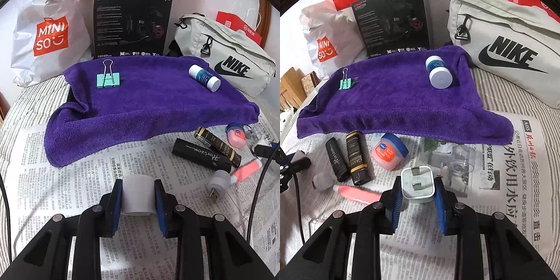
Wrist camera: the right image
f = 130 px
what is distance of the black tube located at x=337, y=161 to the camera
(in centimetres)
approximately 14.8 cm
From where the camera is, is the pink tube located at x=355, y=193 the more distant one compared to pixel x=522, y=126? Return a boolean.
false
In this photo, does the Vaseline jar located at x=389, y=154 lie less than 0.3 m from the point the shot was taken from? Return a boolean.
true
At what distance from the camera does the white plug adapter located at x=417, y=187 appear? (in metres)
approximately 0.104 m
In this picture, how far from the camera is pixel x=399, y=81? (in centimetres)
approximately 24.3 cm
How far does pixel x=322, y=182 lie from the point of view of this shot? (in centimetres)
approximately 12.7 cm
